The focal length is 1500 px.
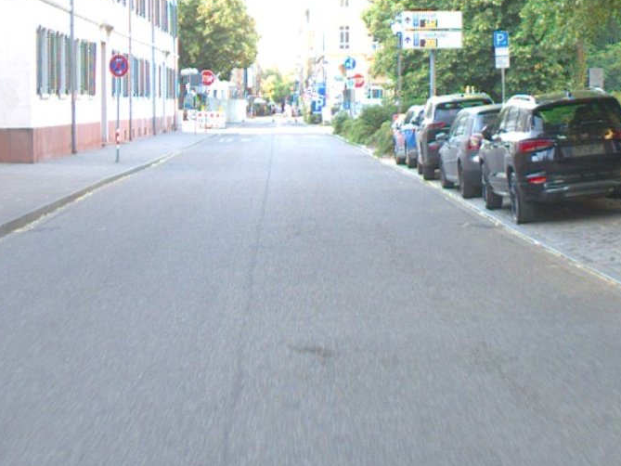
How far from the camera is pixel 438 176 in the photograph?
3078 centimetres

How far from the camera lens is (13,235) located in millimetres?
19024

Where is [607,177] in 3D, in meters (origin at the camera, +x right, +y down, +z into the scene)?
(3.87, -0.68, 19.44)

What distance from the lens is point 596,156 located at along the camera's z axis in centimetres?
1948

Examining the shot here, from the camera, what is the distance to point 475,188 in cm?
2518

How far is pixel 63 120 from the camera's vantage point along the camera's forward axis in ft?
136

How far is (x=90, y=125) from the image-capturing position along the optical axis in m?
47.1

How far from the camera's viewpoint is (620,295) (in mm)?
12362

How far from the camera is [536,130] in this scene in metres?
19.7

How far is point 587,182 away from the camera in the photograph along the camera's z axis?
19.4 m
